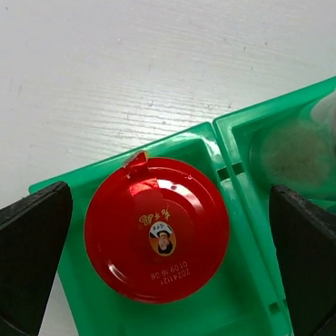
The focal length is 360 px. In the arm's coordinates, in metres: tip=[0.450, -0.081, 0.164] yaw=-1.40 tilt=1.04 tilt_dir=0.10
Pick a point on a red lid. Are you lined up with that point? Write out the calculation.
Red lid: pixel (156, 228)
Going straight down, the gripper lands at: (166, 191)
Gap right in the image ≈ -0.005 m
Gap up in the image ≈ -0.015 m
Image right, in the arm's axes = (cos(yaw), sin(yaw)) = (cos(-1.40), sin(-1.40)) = (0.170, -0.985)
Image up, in the arm's axes = (-sin(yaw), cos(yaw)) = (0.985, 0.170)
Move = gap right * image right + gap up * image up = -0.005 * (0.170, -0.985) + (-0.015) * (0.985, 0.170) = (-0.016, 0.002) m
Goal = tip + move = (0.450, -0.081) + (-0.016, 0.002) = (0.434, -0.079) m
Distance to move = sqrt((-0.016)^2 + 0.002^2) = 0.016 m
Lined up (within 0.02 m)? 0.016 < 0.02, so yes
